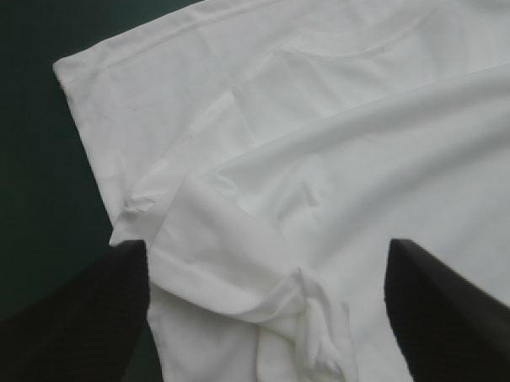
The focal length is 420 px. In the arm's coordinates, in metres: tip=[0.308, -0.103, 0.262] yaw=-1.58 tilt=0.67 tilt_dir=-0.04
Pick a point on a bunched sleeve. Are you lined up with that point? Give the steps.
Bunched sleeve: pixel (287, 301)
Where the gripper would land if it went straight down: (265, 282)
Offset right in the image: about 0.015 m
Offset up in the image: about -0.013 m
Image right, in the arm's axes = (cos(yaw), sin(yaw)) = (cos(-1.58), sin(-1.58)) = (-0.009, -1.000)
Image up, in the arm's axes = (-sin(yaw), cos(yaw)) = (1.000, -0.009)
Move = offset right * image right + offset up * image up = 0.015 * (-0.009, -1.000) + (-0.013) * (1.000, -0.009) = (-0.013, -0.015) m
Target = tip + move = (0.308, -0.103) + (-0.013, -0.015) = (0.295, -0.118) m
Distance to move = sqrt((-0.013)^2 + (-0.015)^2) = 0.01985 m
Lined up (within 0.02 m)? 0.01985 < 0.02, so yes
